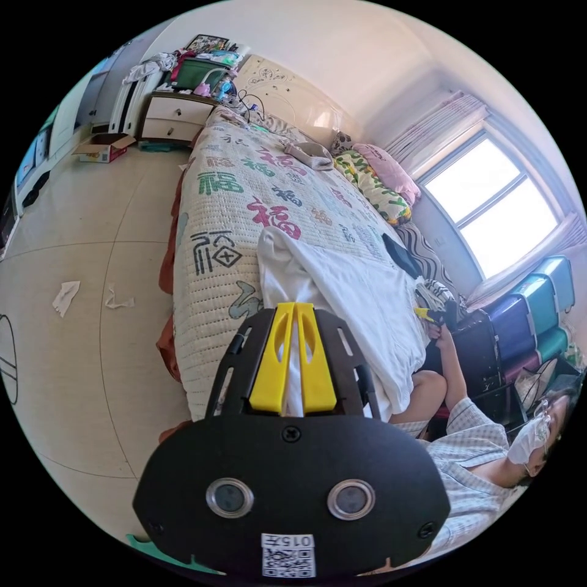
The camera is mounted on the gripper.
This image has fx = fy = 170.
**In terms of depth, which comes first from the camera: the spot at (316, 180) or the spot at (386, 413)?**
spot at (386, 413)

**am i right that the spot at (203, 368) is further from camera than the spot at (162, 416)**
no

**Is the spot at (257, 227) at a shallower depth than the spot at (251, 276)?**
no

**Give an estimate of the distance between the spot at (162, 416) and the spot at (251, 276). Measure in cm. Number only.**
57.0

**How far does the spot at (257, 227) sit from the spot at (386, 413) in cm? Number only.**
39.2

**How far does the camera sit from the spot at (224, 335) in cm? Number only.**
17.3

